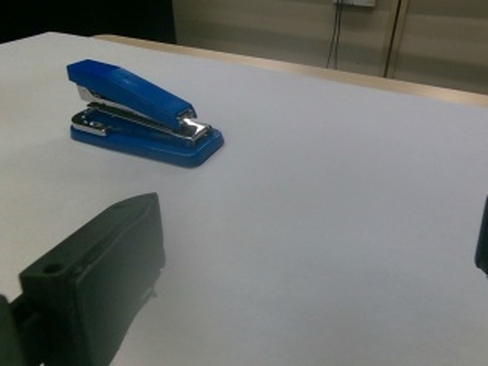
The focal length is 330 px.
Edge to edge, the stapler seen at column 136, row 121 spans 6cm.
